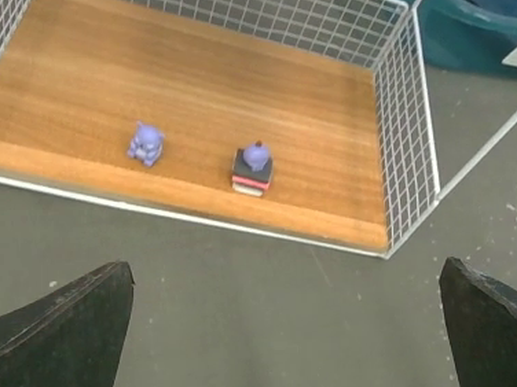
Could you tell me how far to the left or right the purple bunny toy at (146, 146) is from the fingers? Report lengths in centimeters. Round it. Format: JSON Count right as positive.
=> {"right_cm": -9}
How far forward until the jaws are level with the purple bunny toy at (146, 146)? Report lengths in centimeters. Round it. Format: JSON
=> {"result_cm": 17}
